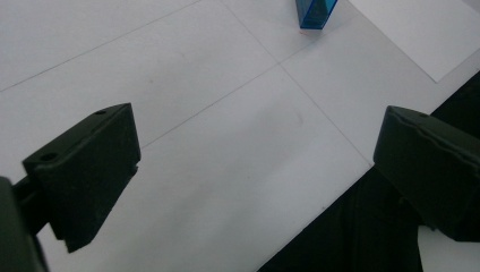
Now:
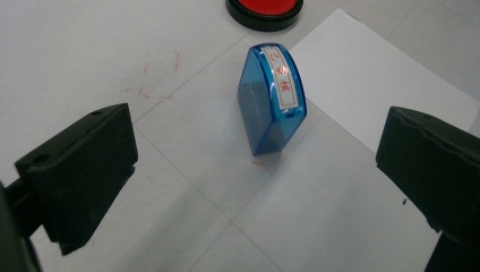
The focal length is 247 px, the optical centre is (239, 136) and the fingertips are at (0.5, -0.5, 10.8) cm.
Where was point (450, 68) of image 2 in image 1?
out of view
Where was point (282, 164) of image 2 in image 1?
[321, 38]
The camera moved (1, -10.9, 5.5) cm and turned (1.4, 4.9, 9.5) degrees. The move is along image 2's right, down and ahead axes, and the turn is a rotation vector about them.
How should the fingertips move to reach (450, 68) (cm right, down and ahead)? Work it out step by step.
Match in image 1: out of view, so can't triangulate
Estimated depth ≈ 22.0 cm
Right of the camera ≈ 19.0 cm
Down from the camera ≈ -6.1 cm
From the fingertips = (right, down, depth) - fingertips = (19.0, -6.1, 22.0) - (0.5, -0.5, 10.8) = (18.5, -5.6, 11.2) cm
Would closing now pinch that exact spot? no
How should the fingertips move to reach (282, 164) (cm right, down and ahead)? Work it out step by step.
Match in image 1: (321, 38)
Lens distortion: small
Without the rotation = (321, 38) rotated by (-1.4, -4.9, -9.5) degrees = (281, 37)
Disparity in y = 37 - 164 = -127 px
Pixels from centre = 37 - 136 = -99 px
Depth = (focal length * move down - pixels from centre * move ahead) / disparity = (247 * (-10.9) - (-99) * 5.5) / (-127) = (-2692.3 - (-544.5)) / (-127) = -2147.8 / (-127) = 16.9 cm
Right of the camera = (x - centre x) * depth / focal length = (282 - 239) * 16.9 / 247 = 2.9 cm
Down from the camera = (y - centre y) * depth / focal length = (164 - 136) * 16.9 / 247 = 1.9 cm
From the fingertips = (right, down, depth) - fingertips = (2.9, 1.9, 16.9) - (0.5, -0.5, 10.8) = (2.4, 2.4, 6.1) cm
Would closing now pinch that exact spot? no
